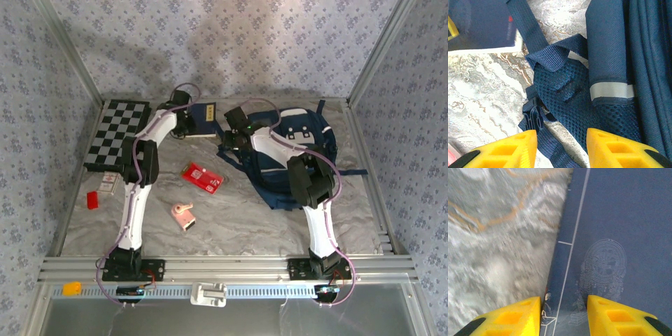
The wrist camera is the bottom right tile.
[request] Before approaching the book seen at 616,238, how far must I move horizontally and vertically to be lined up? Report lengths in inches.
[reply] Right by 1.5 inches / up by 1.5 inches
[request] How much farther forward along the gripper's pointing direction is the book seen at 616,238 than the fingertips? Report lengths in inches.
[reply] Approximately 0.9 inches
